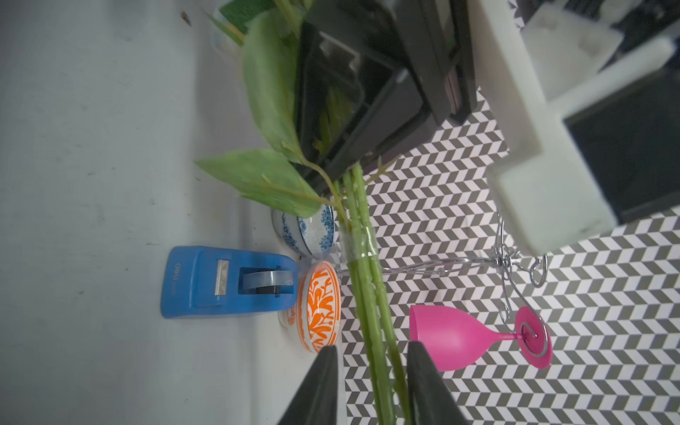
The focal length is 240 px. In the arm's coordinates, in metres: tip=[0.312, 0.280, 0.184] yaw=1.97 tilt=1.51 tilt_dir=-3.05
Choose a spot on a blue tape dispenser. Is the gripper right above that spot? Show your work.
Blue tape dispenser: pixel (216, 281)
Where the gripper would land: (35, 378)
Gap right in the picture: about 0.042 m
Gap up in the picture: about 0.074 m
Picture right, in the arm's axes = (cos(yaw), sin(yaw)) = (cos(1.97), sin(1.97)) = (-0.389, 0.921)
Picture up, in the arm's axes = (-sin(yaw), cos(yaw)) = (-0.921, -0.389)
Move = gap right * picture right + gap up * picture up = 0.042 * (-0.389, 0.921) + 0.074 * (-0.921, -0.389) = (-0.084, 0.010) m
New position = tip + move = (0.312, 0.280) + (-0.084, 0.010) = (0.228, 0.290) m
Distance to move = sqrt((-0.084)^2 + 0.010^2) = 0.085 m
Lined up (within 0.02 m)? 0.085 >= 0.02, so no
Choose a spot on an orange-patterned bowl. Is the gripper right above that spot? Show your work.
Orange-patterned bowl: pixel (310, 319)
Where the gripper would land: (35, 378)
Gap right in the picture: about 0.199 m
Gap up in the picture: about 0.111 m
Picture right, in the arm's axes = (cos(yaw), sin(yaw)) = (cos(1.97), sin(1.97)) = (-0.389, 0.921)
Picture up, in the arm's axes = (-sin(yaw), cos(yaw)) = (-0.921, -0.389)
Move = gap right * picture right + gap up * picture up = 0.199 * (-0.389, 0.921) + 0.111 * (-0.921, -0.389) = (-0.180, 0.140) m
New position = tip + move = (0.312, 0.280) + (-0.180, 0.140) = (0.132, 0.420) m
Distance to move = sqrt((-0.180)^2 + 0.140^2) = 0.228 m
Lined up (within 0.02 m)? 0.228 >= 0.02, so no
